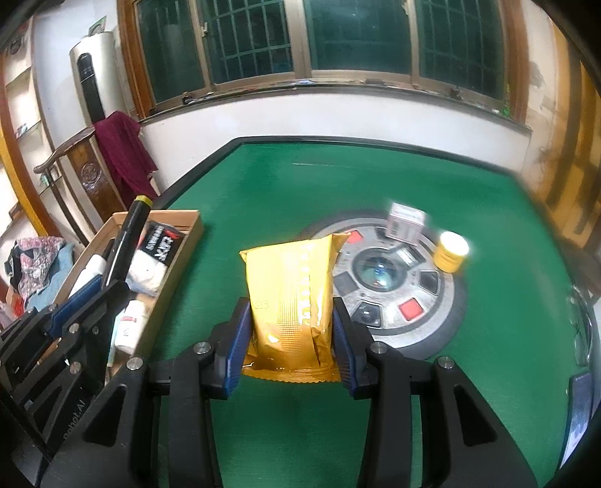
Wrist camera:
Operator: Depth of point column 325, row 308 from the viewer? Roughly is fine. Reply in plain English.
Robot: 4 inches, roughly.
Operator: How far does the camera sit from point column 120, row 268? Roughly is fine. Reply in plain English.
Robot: It's 5 inches away.
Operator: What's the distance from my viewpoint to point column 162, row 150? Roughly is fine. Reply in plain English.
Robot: It's 57 inches away.
